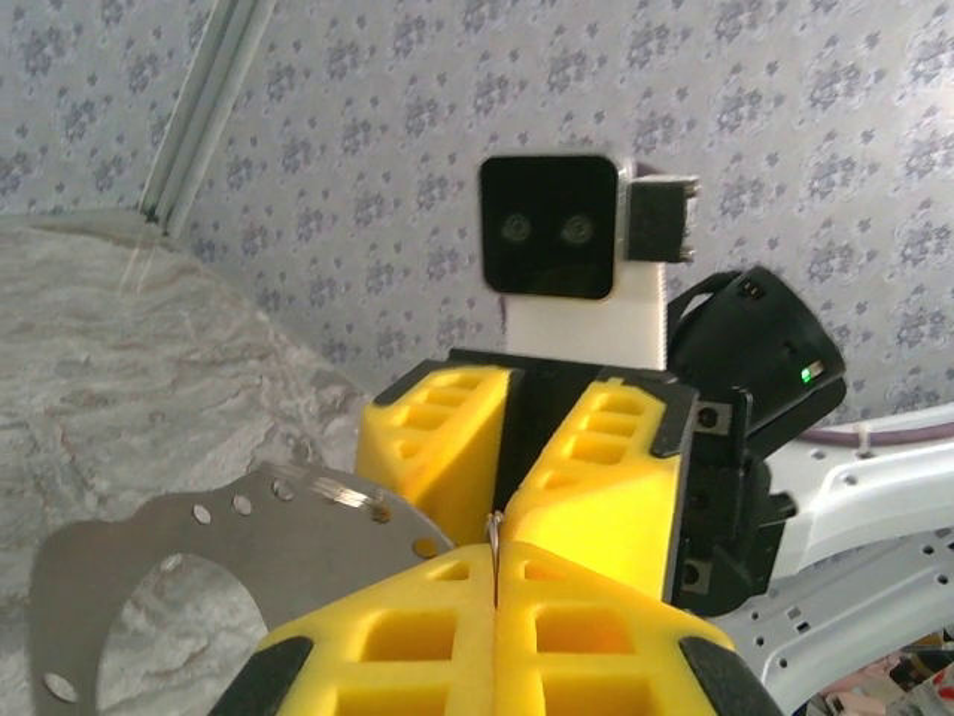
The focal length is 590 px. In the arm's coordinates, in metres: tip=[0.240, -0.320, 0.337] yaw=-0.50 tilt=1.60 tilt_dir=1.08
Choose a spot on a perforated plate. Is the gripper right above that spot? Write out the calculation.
Perforated plate: at (373, 536)
Going straight down, the gripper lands at: (492, 579)
Error right in the image ≈ -0.017 m
Error up in the image ≈ 0.014 m
Image right, in the arm's axes = (cos(yaw), sin(yaw)) = (cos(-0.50), sin(-0.50)) = (0.878, -0.479)
Image up, in the arm's axes = (-sin(yaw), cos(yaw)) = (0.479, 0.878)
Move = error right × image right + error up × image up = -0.017 × (0.878, -0.479) + 0.014 × (0.479, 0.878) = (-0.008, 0.020) m
Goal = tip + move = (0.240, -0.320) + (-0.008, 0.020) = (0.232, -0.300) m
Length of the move = √((-0.008)² + 0.020²) = 0.022 m
Lined up (within 0.02 m)? 0.022 ≥ 0.02, so no
